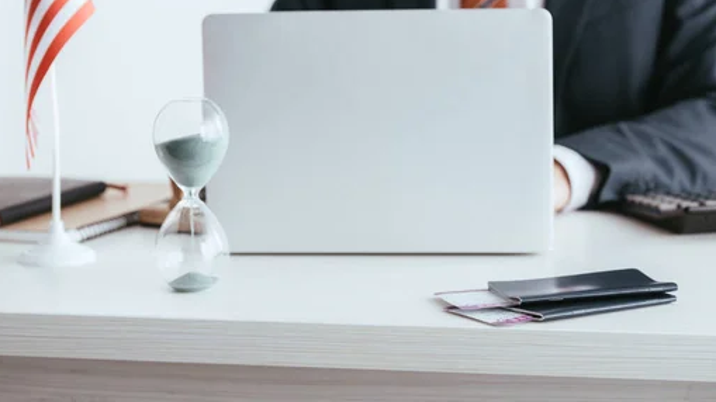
Prompt: What's the range from the camera to the white flag stand at [56, 234], in meters? Leave out the unit.
Response: 1.41

Prompt: Point [194, 231] is how far from the camera, in meters? Leave out the unit.
Response: 1.24

Prompt: What's the straight distance from the black passport cover at [581, 287] over to the hourglass at [192, 173], in meters? Leave out the unit.
Response: 0.36

